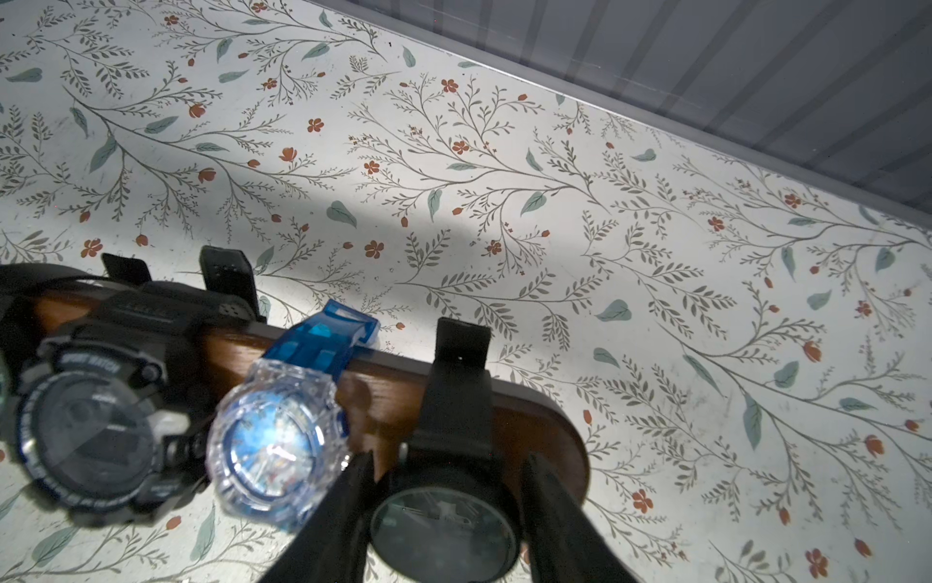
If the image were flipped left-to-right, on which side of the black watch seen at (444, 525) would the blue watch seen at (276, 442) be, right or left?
right
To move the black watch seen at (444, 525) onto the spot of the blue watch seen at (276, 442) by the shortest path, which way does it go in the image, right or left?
left
